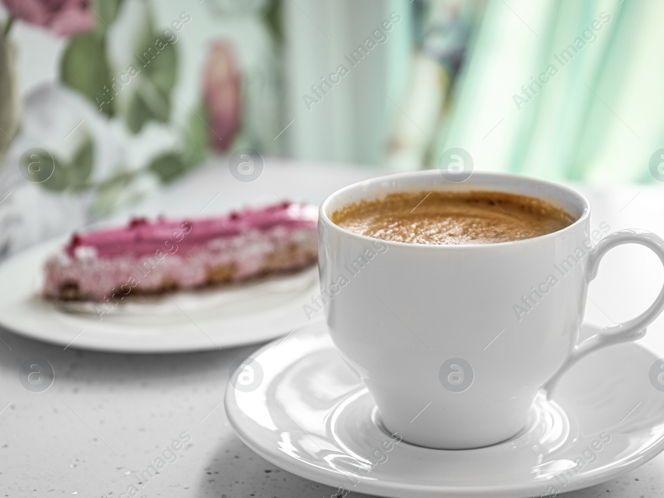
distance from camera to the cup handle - 40 cm
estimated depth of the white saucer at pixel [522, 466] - 38 cm
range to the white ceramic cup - 37 cm
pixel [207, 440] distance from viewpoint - 43 cm
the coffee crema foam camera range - 42 cm
